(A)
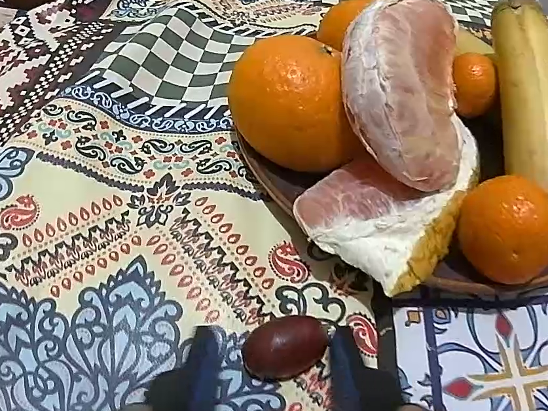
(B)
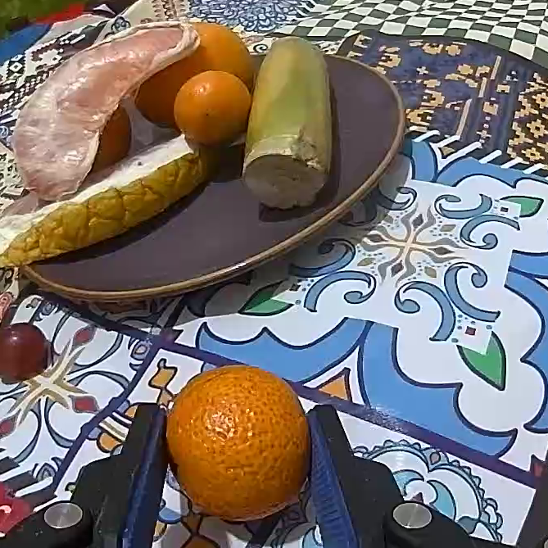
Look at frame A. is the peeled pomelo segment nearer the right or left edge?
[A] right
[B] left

[A] right

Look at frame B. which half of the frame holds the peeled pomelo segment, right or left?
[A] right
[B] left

[B] left

